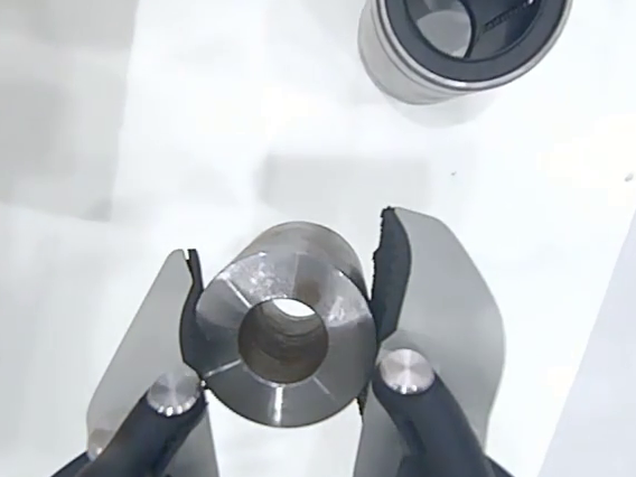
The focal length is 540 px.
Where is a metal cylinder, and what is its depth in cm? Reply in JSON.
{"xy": [283, 320], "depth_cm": 10.6}
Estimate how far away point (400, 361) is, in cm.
8.7
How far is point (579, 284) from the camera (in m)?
0.22
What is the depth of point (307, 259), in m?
0.10
